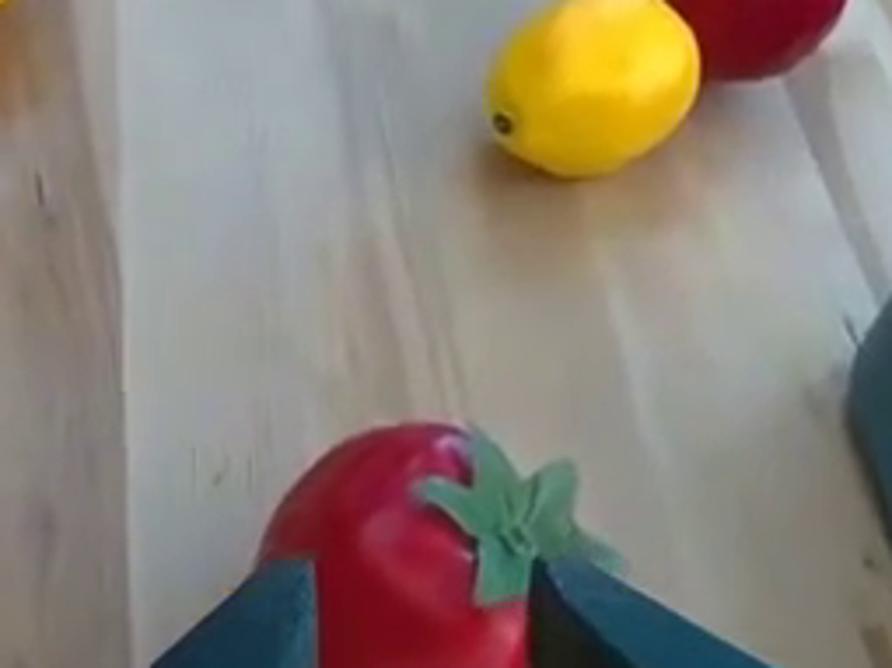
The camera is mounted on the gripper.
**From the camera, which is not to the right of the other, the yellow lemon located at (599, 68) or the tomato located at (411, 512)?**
the tomato

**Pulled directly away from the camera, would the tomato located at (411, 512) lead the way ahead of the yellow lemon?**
no

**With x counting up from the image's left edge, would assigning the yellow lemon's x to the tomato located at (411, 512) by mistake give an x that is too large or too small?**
too large

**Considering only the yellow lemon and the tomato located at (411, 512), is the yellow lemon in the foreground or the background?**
the background

